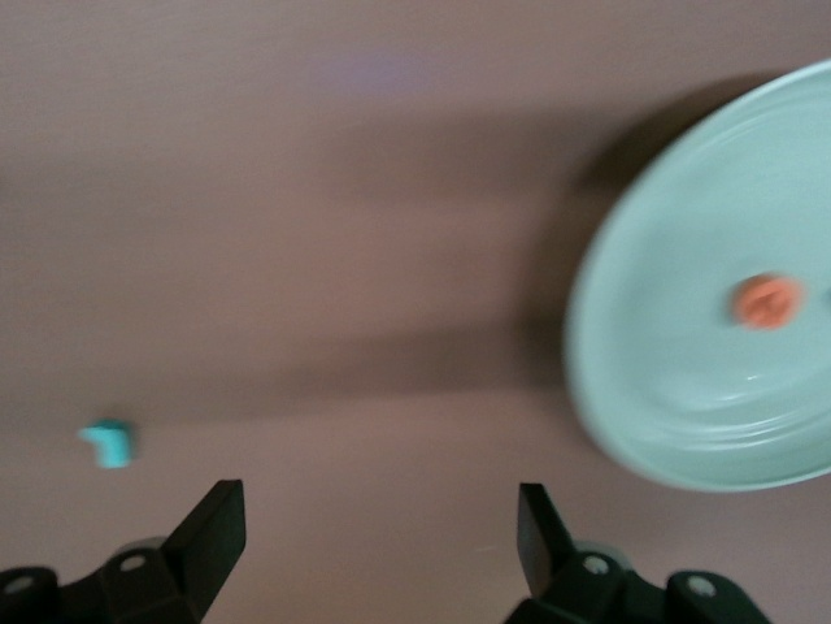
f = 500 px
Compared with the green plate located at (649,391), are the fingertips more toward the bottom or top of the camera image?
Bottom.
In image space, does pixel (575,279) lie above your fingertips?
Yes.
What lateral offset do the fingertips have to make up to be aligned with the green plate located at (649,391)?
Right 125 millimetres.
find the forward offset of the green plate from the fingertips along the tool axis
Approximately 83 millimetres.
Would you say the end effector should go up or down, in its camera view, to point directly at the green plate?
Up.
